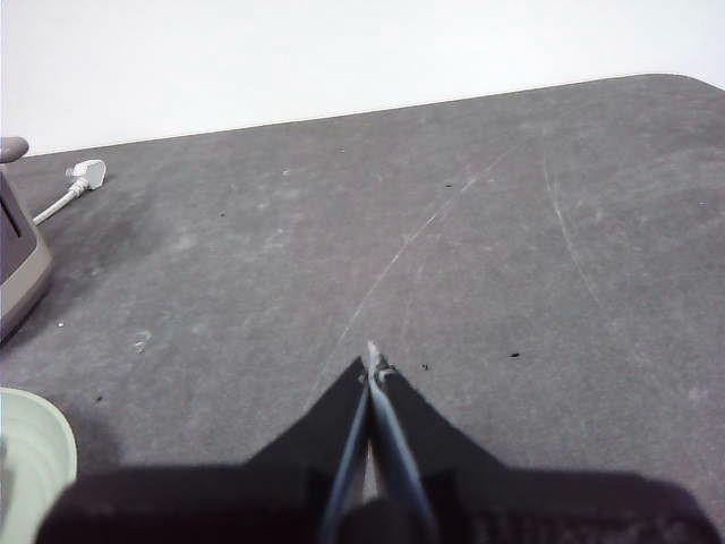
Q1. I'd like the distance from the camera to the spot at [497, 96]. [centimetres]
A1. 73.5cm

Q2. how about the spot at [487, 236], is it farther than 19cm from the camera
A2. Yep

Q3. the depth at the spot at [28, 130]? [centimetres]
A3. 75.7cm

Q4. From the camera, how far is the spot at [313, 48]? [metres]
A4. 0.708m

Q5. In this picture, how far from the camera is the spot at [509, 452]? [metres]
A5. 0.248m

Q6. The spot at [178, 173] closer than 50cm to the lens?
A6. Nope

